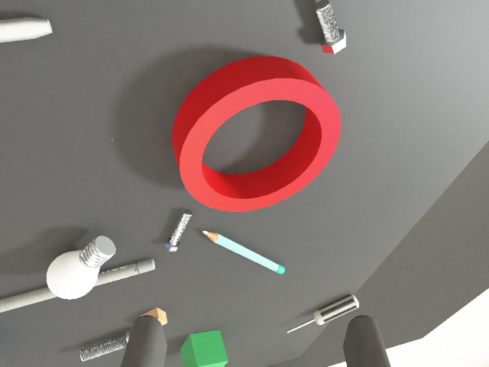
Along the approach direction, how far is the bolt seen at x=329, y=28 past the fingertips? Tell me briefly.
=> 12.5 centimetres from the fingertips.
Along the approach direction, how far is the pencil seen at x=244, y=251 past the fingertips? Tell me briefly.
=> 15.2 centimetres from the fingertips.
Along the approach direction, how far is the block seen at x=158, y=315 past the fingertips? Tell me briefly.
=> 13.6 centimetres from the fingertips.
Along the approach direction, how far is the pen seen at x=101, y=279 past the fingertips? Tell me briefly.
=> 11.0 centimetres from the fingertips.
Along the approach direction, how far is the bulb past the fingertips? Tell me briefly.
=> 8.5 centimetres from the fingertips.
